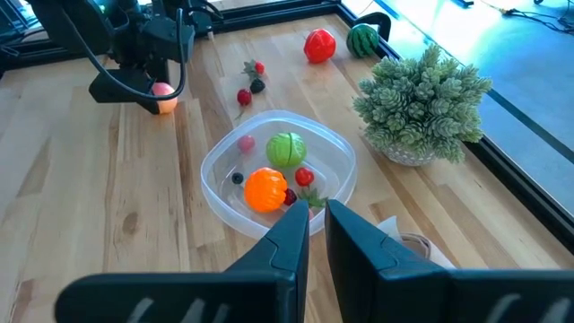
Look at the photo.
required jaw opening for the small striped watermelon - 6.4 cm.
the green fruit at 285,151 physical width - 5.5 cm.
